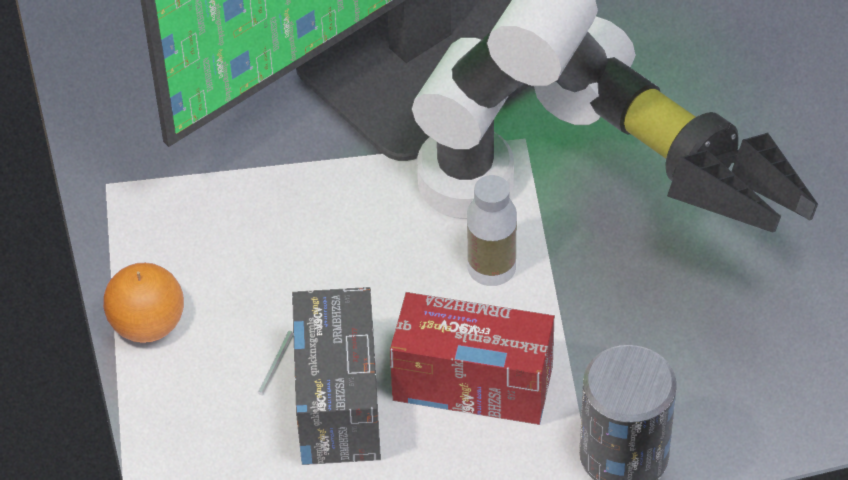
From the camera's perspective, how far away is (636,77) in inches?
84.02

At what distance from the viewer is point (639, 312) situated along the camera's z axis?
6.995 ft

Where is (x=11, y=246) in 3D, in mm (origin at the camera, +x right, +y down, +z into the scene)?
(-524, 8, 3132)

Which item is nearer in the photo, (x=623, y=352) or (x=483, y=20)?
(x=623, y=352)

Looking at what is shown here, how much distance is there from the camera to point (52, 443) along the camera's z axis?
2946 mm

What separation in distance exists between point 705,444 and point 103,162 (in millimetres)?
612

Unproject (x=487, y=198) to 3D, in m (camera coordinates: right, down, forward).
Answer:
(0.053, -0.035, 2.072)

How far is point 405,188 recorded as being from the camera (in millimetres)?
2220

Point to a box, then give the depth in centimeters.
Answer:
(472, 358), 201.1 centimeters

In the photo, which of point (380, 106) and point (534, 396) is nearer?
point (534, 396)

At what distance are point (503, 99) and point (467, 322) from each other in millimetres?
199

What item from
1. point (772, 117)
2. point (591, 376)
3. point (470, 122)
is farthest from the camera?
point (772, 117)

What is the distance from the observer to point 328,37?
2172 millimetres

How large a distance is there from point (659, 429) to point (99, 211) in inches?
22.46

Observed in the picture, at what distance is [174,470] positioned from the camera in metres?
2.04

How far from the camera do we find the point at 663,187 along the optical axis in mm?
2217

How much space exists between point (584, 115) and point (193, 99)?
344mm

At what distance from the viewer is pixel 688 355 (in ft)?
6.90
